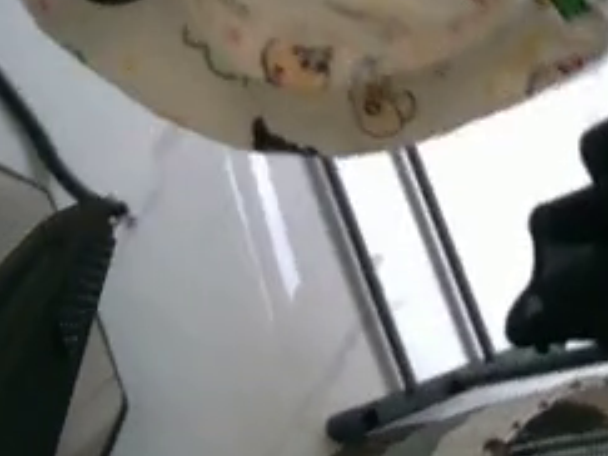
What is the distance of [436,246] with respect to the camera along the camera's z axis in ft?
4.05

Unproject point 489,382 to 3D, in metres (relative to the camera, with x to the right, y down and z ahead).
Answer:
(0.276, 0.228, 1.173)

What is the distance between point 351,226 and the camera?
1203 millimetres

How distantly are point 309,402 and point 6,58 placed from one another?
2.053 ft

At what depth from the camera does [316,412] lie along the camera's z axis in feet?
3.70

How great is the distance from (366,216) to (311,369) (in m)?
0.24

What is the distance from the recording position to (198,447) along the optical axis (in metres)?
1.07

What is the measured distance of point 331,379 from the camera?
1146mm

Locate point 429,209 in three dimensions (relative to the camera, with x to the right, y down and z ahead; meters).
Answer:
(0.197, -0.029, 1.243)

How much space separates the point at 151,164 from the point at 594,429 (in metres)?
0.68

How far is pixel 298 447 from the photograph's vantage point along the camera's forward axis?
3.636 feet

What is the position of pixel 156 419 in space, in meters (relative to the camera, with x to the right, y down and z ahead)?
(-0.192, 0.252, 1.069)

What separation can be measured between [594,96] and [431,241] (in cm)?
44.9

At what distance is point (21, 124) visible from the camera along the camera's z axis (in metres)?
1.11

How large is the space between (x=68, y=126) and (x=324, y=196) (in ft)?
1.22

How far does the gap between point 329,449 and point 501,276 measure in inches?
15.41

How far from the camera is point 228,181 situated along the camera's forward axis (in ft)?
3.85

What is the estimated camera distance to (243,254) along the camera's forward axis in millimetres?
1154
